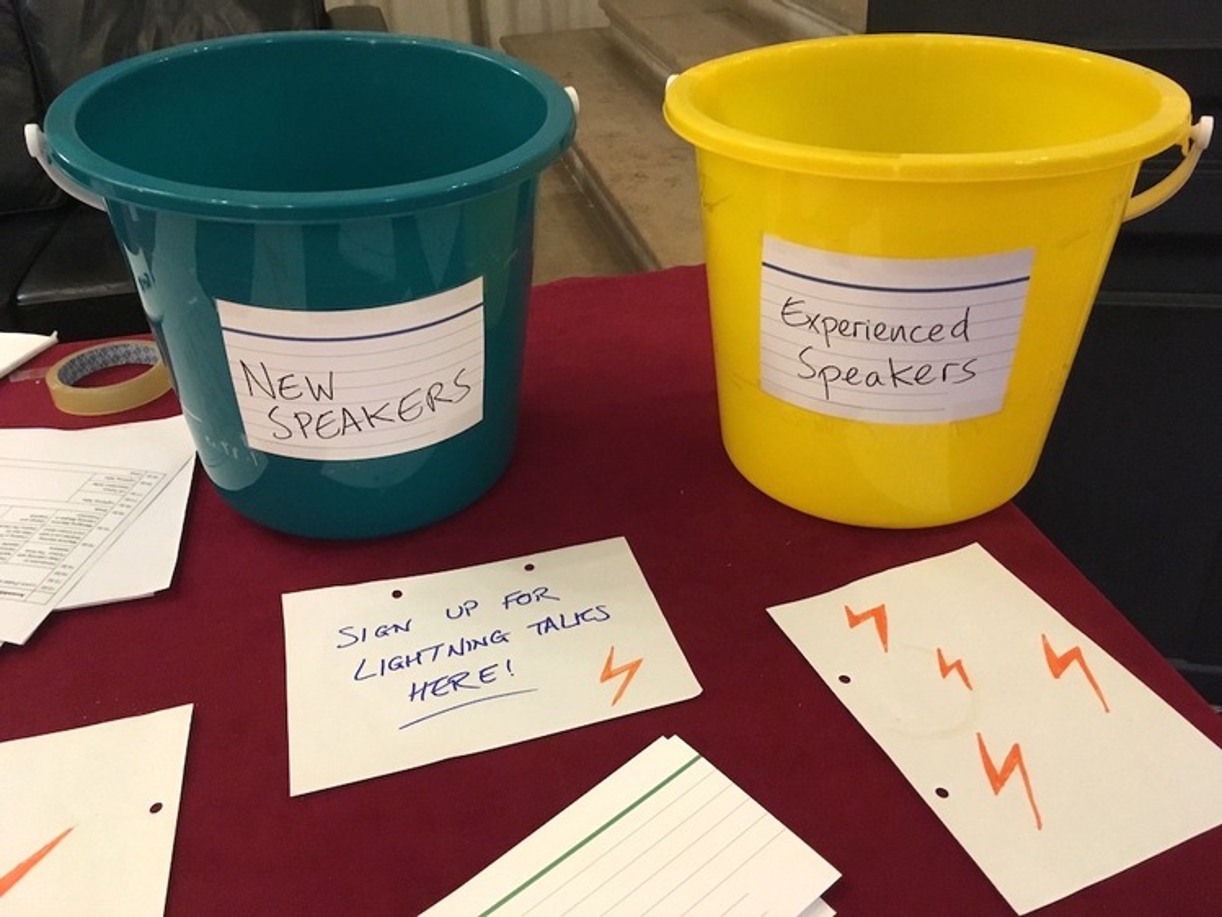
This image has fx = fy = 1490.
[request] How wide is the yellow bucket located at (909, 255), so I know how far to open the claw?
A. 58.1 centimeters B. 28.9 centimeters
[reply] B.
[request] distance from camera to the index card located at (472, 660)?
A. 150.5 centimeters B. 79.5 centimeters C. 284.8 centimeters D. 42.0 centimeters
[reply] B.
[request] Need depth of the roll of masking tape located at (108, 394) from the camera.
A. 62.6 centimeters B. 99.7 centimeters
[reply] B.
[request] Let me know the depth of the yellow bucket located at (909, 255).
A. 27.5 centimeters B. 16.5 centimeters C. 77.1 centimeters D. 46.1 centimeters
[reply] C.
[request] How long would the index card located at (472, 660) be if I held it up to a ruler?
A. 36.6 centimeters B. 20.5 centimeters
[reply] B.
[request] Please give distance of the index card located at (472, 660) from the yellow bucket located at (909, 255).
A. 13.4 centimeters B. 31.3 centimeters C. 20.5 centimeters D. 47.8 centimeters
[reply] B.
